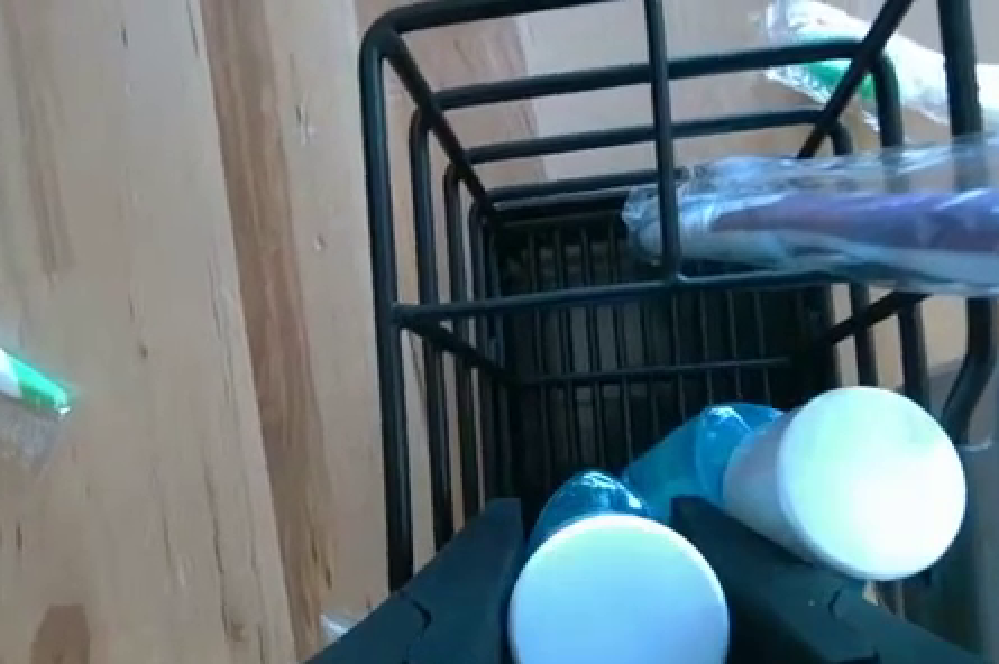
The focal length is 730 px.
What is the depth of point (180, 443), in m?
0.193
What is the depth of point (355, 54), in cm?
19.6
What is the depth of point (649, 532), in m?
0.071
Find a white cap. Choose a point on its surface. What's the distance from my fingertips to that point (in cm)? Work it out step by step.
Where the fingertips would meet: pixel (605, 521), depth ≈ 10.9 cm
White cap: pixel (618, 600), depth ≈ 7.1 cm
Ahead = object depth - fingertip depth = 7.1 - 10.9 = -3.8 cm
Right of the fingertips ≈ -0.2 cm
Down from the fingertips ≈ 0.1 cm
Distance = √(ahead² + right² + down²) = √((-3.8)² + (-0.2)² + 0.1²) = 3.8 cm
